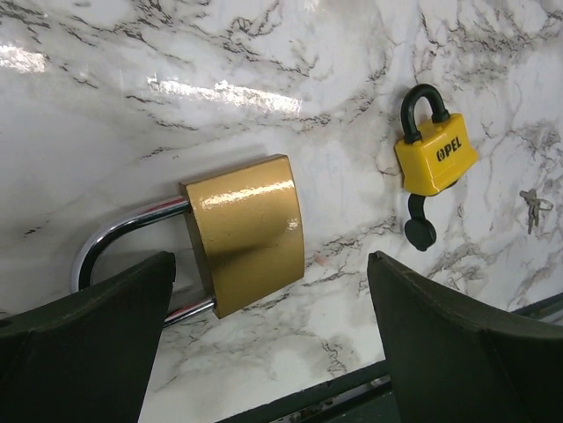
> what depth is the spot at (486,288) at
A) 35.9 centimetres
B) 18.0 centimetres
A
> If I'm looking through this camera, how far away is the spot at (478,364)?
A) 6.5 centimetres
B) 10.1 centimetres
A
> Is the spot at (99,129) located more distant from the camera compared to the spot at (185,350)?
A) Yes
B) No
B
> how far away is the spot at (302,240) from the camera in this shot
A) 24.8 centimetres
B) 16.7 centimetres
B
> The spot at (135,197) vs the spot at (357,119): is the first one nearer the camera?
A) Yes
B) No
A
